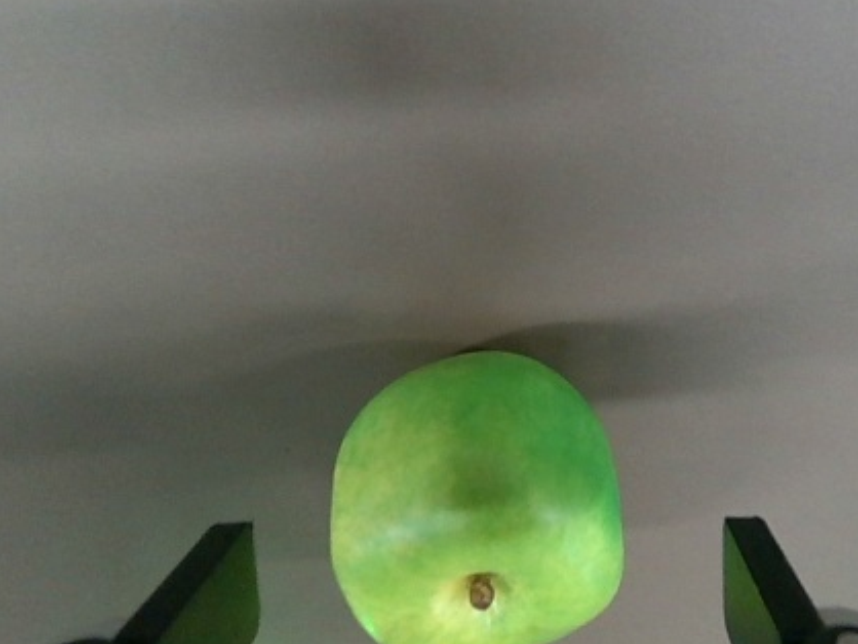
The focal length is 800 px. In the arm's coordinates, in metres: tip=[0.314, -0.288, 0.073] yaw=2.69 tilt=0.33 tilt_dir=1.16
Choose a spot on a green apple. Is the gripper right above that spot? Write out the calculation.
Green apple: pixel (477, 511)
Going straight down, the gripper lands at: (494, 430)
Offset right in the image ≈ -0.004 m
Offset up in the image ≈ -0.011 m
Image right, in the arm's axes = (cos(yaw), sin(yaw)) = (cos(2.69), sin(2.69)) = (-0.900, 0.436)
Image up, in the arm's axes = (-sin(yaw), cos(yaw)) = (-0.436, -0.900)
Move = offset right × image right + offset up × image up = -0.004 × (-0.900, 0.436) + (-0.011) × (-0.436, -0.900) = (0.008, 0.008) m
Goal = tip + move = (0.314, -0.288) + (0.008, 0.008) = (0.322, -0.280) m
Length of the move = √(0.008² + 0.008²) = 0.011 m
Lined up (within 0.02 m)? 0.011 < 0.02, so yes
